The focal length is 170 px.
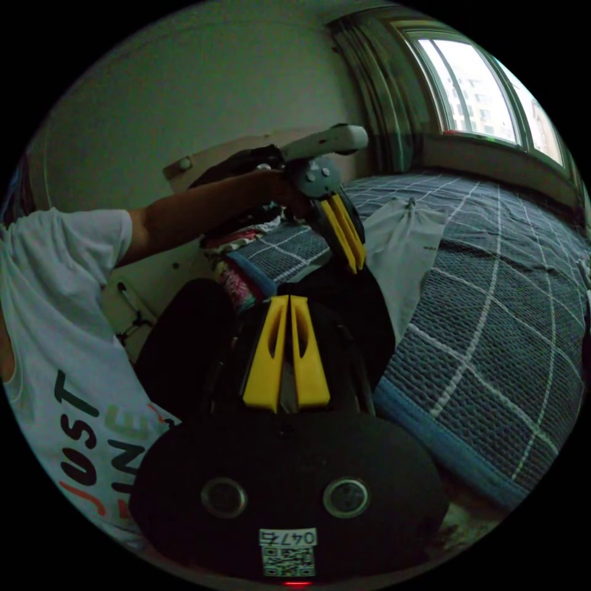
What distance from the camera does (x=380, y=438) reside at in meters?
0.041

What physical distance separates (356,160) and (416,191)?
1.220 m

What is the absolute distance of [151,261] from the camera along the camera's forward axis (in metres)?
1.135

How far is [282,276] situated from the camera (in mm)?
487

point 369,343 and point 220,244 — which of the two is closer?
point 369,343

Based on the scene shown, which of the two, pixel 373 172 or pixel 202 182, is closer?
pixel 202 182

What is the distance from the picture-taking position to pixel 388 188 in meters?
1.008

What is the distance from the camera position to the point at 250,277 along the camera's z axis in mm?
541

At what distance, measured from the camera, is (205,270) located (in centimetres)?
139.2

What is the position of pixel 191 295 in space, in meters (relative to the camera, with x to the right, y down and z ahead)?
(-0.304, -0.010, 0.445)

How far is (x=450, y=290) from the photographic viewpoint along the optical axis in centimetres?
28.7

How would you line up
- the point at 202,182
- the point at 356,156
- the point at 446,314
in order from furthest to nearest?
the point at 356,156
the point at 202,182
the point at 446,314

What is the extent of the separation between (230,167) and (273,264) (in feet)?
1.879

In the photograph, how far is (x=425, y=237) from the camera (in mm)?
435

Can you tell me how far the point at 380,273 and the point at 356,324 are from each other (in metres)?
0.166

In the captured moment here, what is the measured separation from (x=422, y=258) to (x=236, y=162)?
84.8 centimetres

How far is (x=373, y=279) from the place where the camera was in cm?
35.4

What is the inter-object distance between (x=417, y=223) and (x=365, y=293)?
1.410 ft

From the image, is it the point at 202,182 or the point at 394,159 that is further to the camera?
the point at 394,159

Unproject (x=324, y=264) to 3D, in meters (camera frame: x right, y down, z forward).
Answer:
(0.073, -0.095, 0.463)

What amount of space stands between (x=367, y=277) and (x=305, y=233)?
43.1 centimetres

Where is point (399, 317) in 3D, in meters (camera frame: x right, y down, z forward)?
(0.190, 0.034, 0.288)

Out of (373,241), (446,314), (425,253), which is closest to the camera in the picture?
(446,314)
